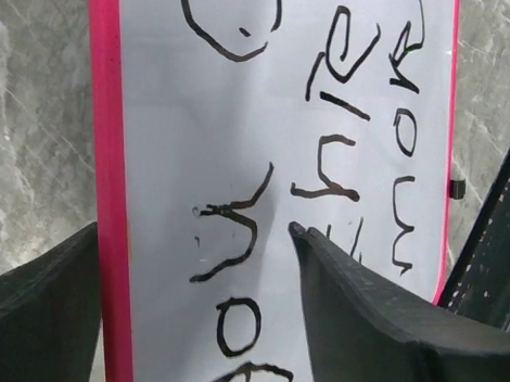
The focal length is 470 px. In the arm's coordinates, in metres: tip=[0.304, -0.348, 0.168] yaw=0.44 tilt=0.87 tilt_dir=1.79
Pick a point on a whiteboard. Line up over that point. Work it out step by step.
Whiteboard: at (275, 90)
Going straight down, the gripper lands at: (205, 234)
Offset right in the image ≈ 0.026 m
Offset up in the image ≈ 0.048 m
Image right, in the arm's axes = (cos(yaw), sin(yaw)) = (cos(0.44), sin(0.44)) = (0.905, 0.426)
Image up, in the arm's axes = (-sin(yaw), cos(yaw)) = (-0.426, 0.905)
Move = offset right × image right + offset up × image up = 0.026 × (0.905, 0.426) + 0.048 × (-0.426, 0.905) = (0.003, 0.055) m
New position = tip + move = (0.304, -0.348) + (0.003, 0.055) = (0.307, -0.293) m
Distance to move = √(0.003² + 0.055²) = 0.055 m
Already lined up (within 0.02 m)? 0.055 ≥ 0.02, so no
